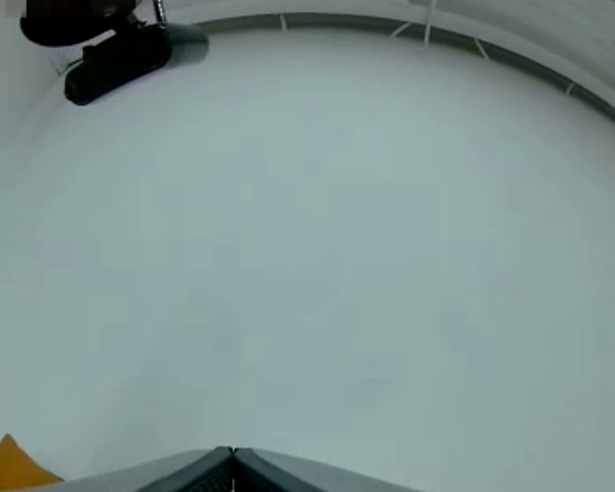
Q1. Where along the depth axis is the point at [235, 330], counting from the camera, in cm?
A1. 52.7 cm.

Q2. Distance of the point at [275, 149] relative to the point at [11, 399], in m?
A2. 1.091 m.

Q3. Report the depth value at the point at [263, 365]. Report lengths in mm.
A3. 492 mm.

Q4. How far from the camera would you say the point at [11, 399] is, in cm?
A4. 36.2 cm.

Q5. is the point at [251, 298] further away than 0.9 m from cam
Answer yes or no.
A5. No.

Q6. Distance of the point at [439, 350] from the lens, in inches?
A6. 21.0 in.

